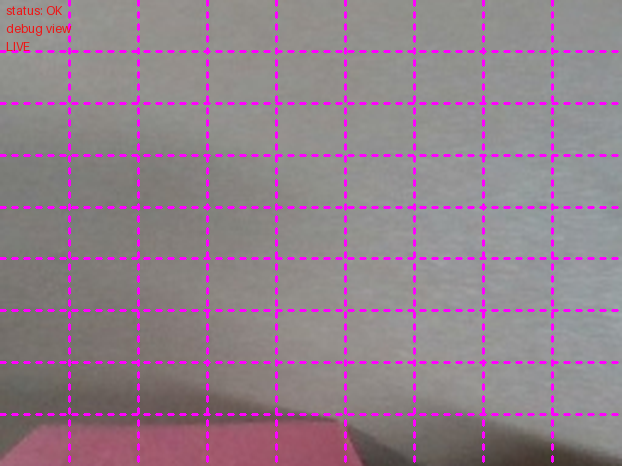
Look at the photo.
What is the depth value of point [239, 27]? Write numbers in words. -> eighteen centimetres
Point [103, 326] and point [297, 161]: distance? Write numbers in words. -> five centimetres
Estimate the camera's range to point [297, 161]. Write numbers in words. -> eighteen centimetres
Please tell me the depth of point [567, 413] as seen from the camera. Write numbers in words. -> eighteen centimetres
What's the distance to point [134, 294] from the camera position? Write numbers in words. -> eighteen centimetres
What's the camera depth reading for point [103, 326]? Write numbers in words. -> eighteen centimetres
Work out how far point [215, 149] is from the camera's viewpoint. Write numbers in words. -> eighteen centimetres
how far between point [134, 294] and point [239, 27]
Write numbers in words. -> six centimetres
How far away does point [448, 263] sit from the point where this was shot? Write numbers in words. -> eighteen centimetres
